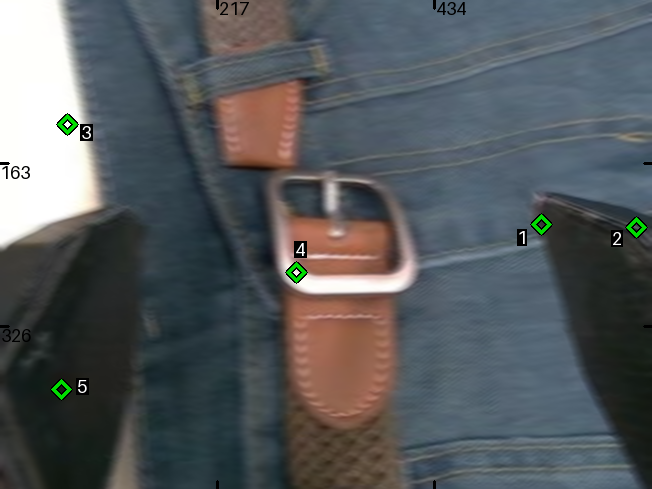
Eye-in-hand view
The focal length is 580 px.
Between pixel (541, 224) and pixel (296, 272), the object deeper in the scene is pixel (296, 272).
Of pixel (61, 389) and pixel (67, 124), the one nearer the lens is pixel (61, 389).
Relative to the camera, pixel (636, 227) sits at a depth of 3.0 inches.
